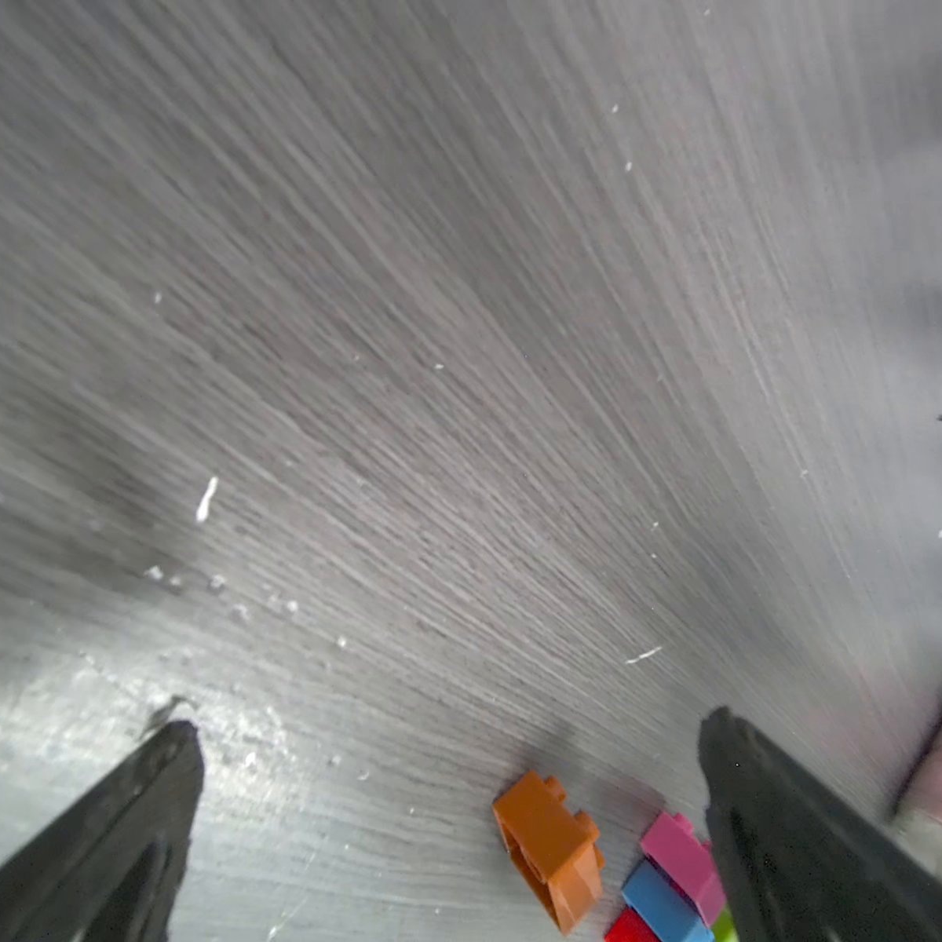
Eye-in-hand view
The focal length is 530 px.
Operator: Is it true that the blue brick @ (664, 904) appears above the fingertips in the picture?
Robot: No.
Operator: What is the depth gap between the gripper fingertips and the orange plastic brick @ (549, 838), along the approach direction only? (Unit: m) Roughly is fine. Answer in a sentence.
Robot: Moving straight along its axis, the tool tip reaches the level of the orange plastic brick @ (549, 838) after 0.04 metres.
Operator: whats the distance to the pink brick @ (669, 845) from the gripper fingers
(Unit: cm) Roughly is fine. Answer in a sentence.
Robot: From the fingertips, the distance to the pink brick @ (669, 845) comes to 23 centimetres.
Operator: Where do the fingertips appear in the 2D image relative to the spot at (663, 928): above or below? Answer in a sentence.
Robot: The fingertips appear above the spot at (663, 928) in the 2D image.
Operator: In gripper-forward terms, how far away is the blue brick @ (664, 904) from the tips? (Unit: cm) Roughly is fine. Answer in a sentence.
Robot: Looking down the gripper's axis, the fingertips are behind the blue brick @ (664, 904) by 7 centimetres.
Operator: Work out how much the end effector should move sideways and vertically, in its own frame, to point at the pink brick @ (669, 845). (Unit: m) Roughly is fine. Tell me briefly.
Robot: Go 0.11 metres to the right and 0.19 metres down.
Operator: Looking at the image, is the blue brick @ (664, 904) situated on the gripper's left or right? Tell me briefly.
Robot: The blue brick @ (664, 904) is positioned to the gripper's right.
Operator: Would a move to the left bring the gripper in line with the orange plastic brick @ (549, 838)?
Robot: No
